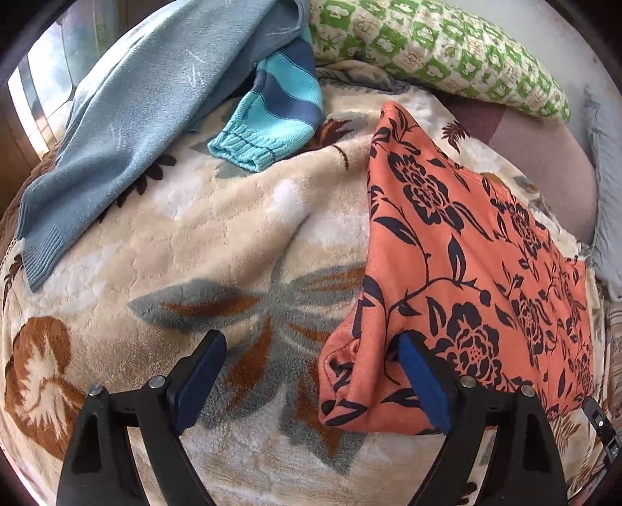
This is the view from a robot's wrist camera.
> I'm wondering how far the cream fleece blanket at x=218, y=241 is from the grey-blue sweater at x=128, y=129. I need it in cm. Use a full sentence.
The segment joining the grey-blue sweater at x=128, y=129 and the cream fleece blanket at x=218, y=241 has a length of 15 cm.
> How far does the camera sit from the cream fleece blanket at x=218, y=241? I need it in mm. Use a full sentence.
The range from the camera to the cream fleece blanket at x=218, y=241 is 139 mm.
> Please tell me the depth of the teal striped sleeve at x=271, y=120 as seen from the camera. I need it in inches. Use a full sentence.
The camera is separated from the teal striped sleeve at x=271, y=120 by 8 in.
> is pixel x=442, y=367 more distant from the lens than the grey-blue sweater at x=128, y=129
no
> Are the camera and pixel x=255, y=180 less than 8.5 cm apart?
no
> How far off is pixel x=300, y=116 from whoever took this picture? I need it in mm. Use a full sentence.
From where the picture was taken, pixel x=300, y=116 is about 195 mm away.
